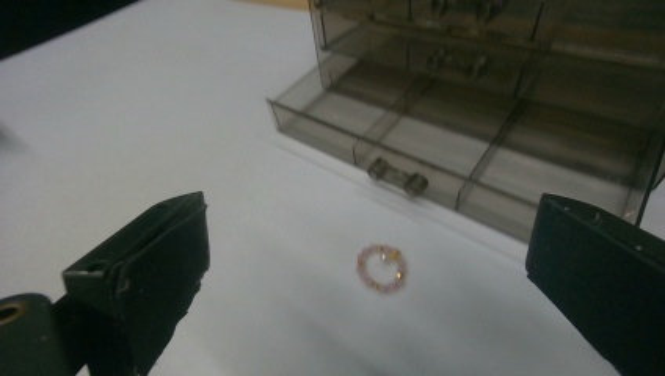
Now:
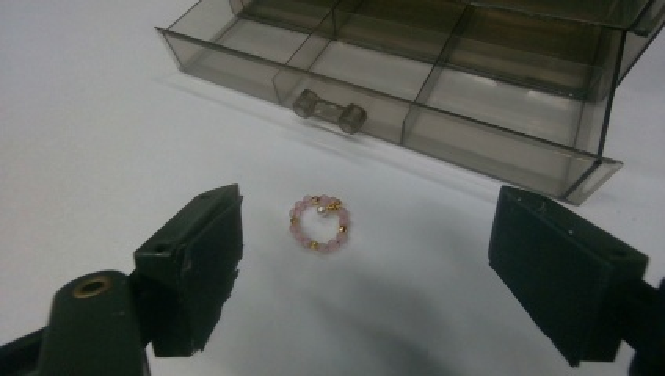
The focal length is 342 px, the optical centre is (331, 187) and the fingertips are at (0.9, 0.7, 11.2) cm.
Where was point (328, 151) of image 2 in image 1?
[393, 209]
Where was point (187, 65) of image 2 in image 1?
[284, 126]
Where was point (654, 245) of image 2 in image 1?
out of view
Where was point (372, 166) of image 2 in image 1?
[430, 226]
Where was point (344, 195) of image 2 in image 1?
[404, 247]
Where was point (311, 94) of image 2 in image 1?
[383, 163]
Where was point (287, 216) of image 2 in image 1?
[355, 259]
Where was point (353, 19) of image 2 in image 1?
[422, 100]
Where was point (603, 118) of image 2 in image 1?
[641, 202]
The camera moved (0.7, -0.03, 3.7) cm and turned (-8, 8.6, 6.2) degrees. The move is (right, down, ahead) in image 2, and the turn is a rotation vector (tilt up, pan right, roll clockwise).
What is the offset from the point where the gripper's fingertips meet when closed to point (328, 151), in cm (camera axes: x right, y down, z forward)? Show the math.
Same point in image 1: (393, 209)
Lens distortion: small
With the camera's turn undone = (393, 209) rotated by (8, -8.6, -6.2) degrees = (340, 157)
Parallax in x = 340 - 328 = 12 px
Pixels from centre = 340 - 331 = 9 px
Depth = (focal length * move right - pixels from centre * move ahead) / parallax = (342 * 0.7 - 9 * 3.7) / 12 = (239.4 - 33.3) / 12 = 206.1 / 12 = 17.2 cm
Right of the camera = (x - centre x) * depth / focal length = (328 - 331) * 17.2 / 342 = -0.2 cm
Down from the camera = (y - centre y) * depth / focal length = (151 - 187) * 17.2 / 342 = -1.8 cm
From the fingertips = (right, down, depth) - fingertips = (-0.2, -1.8, 17.2) - (0.9, 0.7, 11.2) = (-1.1, -2.5, 6.0) cm
Between the fingers? no
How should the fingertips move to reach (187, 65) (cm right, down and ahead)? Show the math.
Same point in image 1: (284, 126)
Lens distortion: small
With the camera's turn undone = (284, 126) rotated by (8, -8.6, -6.2) degrees = (218, 81)
Parallax in x = 218 - 187 = 31 px
Pixels from centre = 218 - 331 = -113 px
Depth = (focal length * move right - pixels from centre * move ahead) / parallax = (342 * 0.7 - (-113) * 3.7) / 31 = (239.4 - (-418.1)) / 31 = 657.5 / 31 = 21.2 cm
Right of the camera: about -9.0 cm
Down from the camera: about -7.7 cm
From the fingertips = (right, down, depth) - fingertips = (-9.0, -7.7, 21.2) - (0.9, 0.7, 11.2) = (-9.9, -8.4, 10.0) cm
Between the fingers? no
